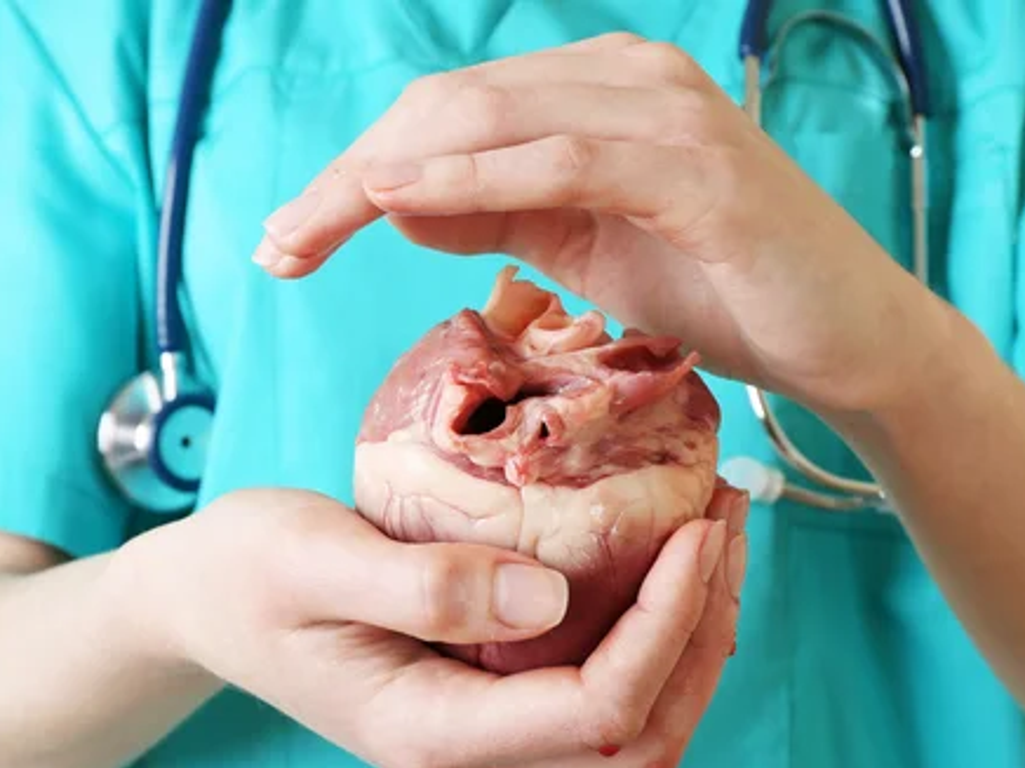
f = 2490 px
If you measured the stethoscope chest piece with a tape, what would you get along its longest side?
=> 45 mm
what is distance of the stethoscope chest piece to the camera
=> 705 mm
